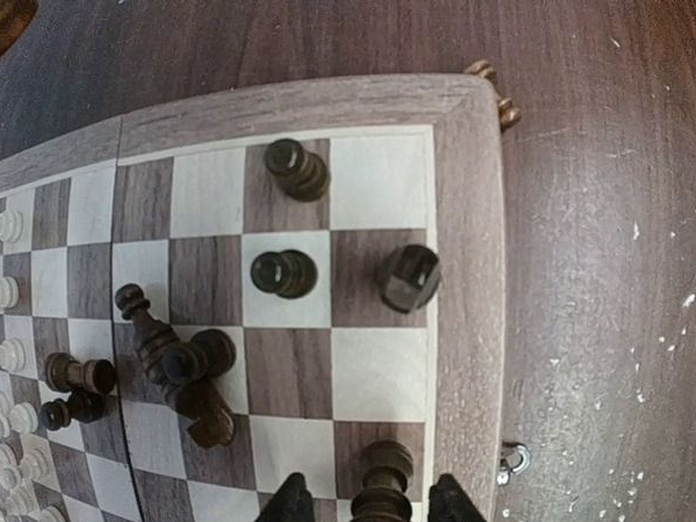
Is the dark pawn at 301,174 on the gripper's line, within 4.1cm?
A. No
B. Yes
A. No
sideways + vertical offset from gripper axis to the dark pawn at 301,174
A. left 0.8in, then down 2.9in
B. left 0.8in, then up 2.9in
B. left 0.8in, then up 2.9in
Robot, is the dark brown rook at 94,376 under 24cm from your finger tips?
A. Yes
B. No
A. Yes
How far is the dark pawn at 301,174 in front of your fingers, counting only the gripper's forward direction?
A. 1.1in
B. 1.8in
B. 1.8in
